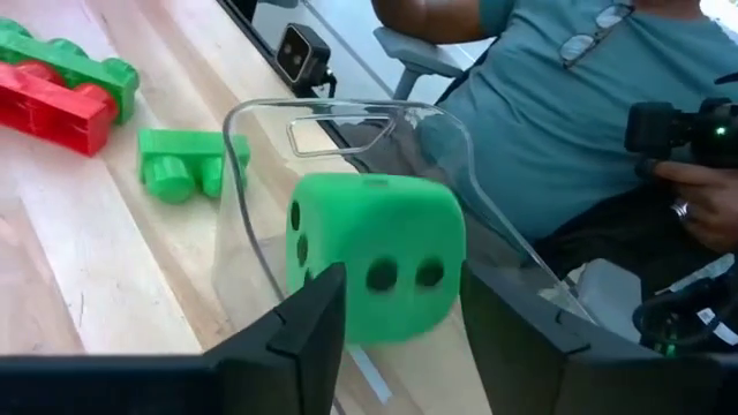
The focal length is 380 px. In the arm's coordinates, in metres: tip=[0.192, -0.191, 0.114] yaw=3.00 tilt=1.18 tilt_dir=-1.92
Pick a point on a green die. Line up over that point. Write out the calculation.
Green die: pixel (381, 259)
Where the gripper would land: (281, 404)
Error right in the picture ≈ 0.003 m
Error up in the picture ≈ 0.023 m
Picture right, in the arm's axes = (cos(yaw), sin(yaw)) = (cos(3.00), sin(3.00)) = (-0.990, 0.141)
Picture up, in the arm's axes = (-sin(yaw), cos(yaw)) = (-0.141, -0.990)
Move = error right × picture right + error up × picture up = 0.003 × (-0.990, 0.141) + 0.023 × (-0.141, -0.990) = (-0.006, -0.022) m
New position = tip + move = (0.192, -0.191) + (-0.006, -0.022) = (0.186, -0.213) m
Length of the move = √((-0.006)² + (-0.022)²) = 0.023 m
Lined up to begin with (within 0.02 m)? 0.023 ≥ 0.02, so no
